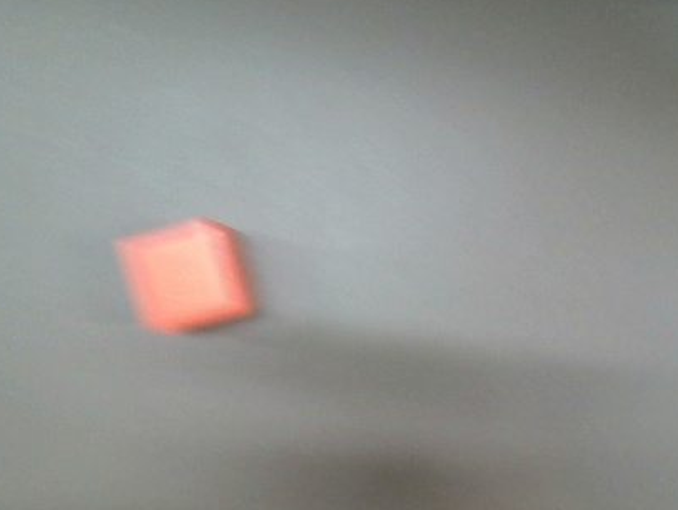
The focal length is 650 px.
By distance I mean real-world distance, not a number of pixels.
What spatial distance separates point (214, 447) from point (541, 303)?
222 millimetres

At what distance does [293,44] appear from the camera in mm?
399

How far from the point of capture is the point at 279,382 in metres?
0.397

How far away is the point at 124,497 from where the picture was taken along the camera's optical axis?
0.398 meters

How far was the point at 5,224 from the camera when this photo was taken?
0.400 m

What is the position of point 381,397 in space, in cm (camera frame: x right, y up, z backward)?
(2.7, -8.8, -39.6)

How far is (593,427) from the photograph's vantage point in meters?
0.395

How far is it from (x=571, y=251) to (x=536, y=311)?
0.043 meters

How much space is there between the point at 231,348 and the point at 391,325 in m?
0.099

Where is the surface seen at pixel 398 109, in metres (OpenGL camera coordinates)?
(0.036, 0.087, -0.398)

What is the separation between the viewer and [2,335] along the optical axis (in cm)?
40.0

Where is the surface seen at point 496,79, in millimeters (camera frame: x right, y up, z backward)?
(96, 106, -397)

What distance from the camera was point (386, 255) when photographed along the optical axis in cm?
39.7

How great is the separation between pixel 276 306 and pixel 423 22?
192 millimetres

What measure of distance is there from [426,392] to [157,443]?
0.169 metres

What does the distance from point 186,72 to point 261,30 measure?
2.00 inches

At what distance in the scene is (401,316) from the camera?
0.396 metres

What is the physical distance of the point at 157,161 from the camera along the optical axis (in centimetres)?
39.9
